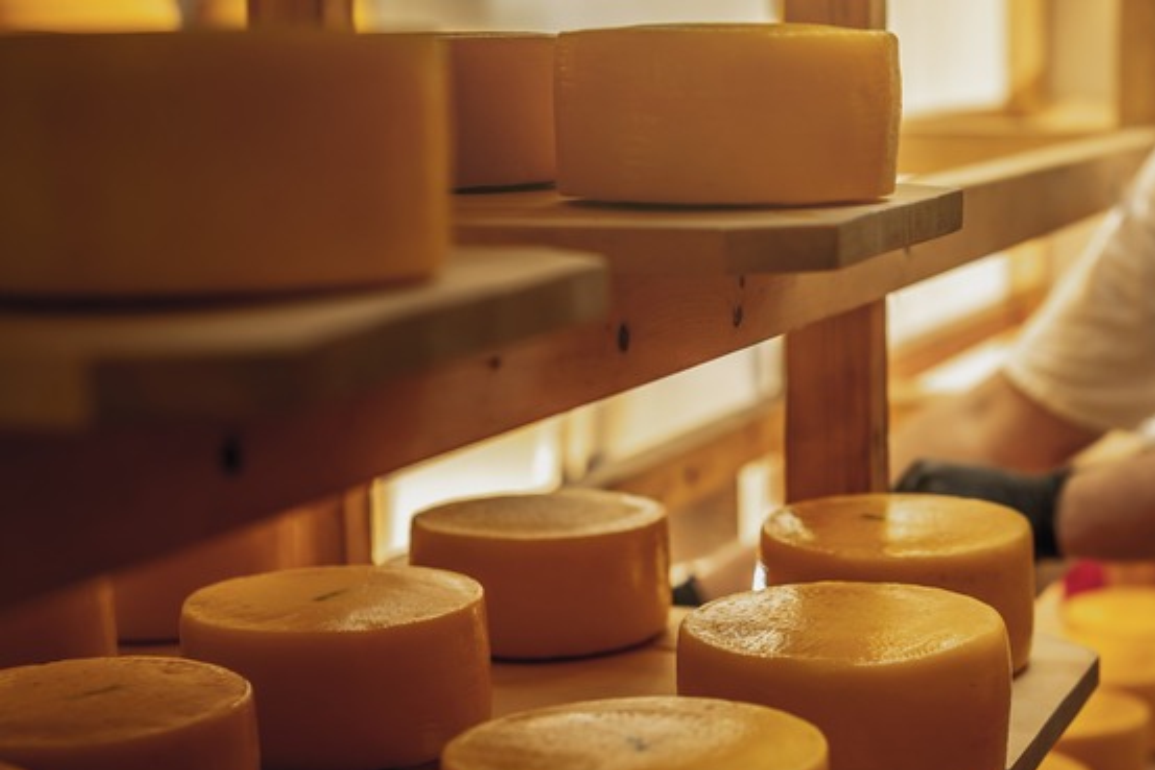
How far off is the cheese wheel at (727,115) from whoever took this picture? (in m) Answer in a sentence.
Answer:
By my estimate, the cheese wheel at (727,115) is 1.79 meters from the camera.
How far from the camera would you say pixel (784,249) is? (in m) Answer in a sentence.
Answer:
Pixel (784,249) lies at roughly 1.71 meters from the camera.
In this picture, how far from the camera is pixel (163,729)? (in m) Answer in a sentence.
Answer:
The distance between the camera and pixel (163,729) comes out to 1.74 meters.
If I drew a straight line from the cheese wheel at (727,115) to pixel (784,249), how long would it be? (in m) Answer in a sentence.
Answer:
As the crow flies, the cheese wheel at (727,115) to pixel (784,249) is 0.12 meters.
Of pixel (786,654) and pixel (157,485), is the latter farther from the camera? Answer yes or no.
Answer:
No.
